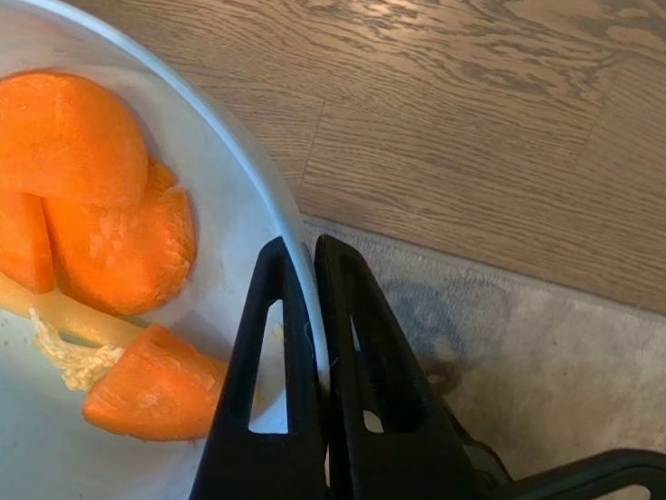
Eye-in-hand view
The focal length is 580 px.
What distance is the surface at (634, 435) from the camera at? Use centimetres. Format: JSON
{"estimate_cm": 88.0}

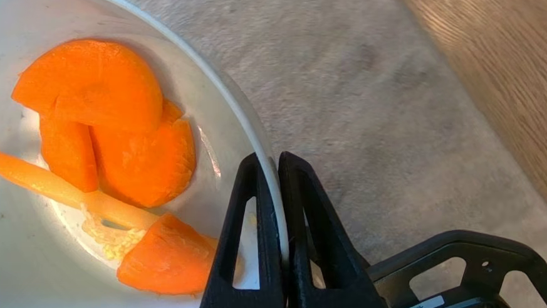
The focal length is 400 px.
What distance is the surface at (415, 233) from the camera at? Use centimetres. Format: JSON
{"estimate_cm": 78.0}

